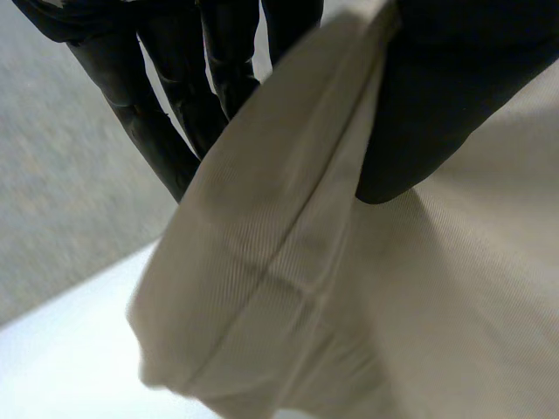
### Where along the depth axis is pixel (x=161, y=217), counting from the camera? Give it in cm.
59.1 centimeters

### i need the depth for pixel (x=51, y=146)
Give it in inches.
19.5 inches

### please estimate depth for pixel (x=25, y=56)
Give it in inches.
17.9 inches

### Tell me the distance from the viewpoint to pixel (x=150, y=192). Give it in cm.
57.3 centimeters

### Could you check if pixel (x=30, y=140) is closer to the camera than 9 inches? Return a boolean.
false

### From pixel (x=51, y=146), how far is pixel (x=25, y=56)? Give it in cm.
12.0 centimeters

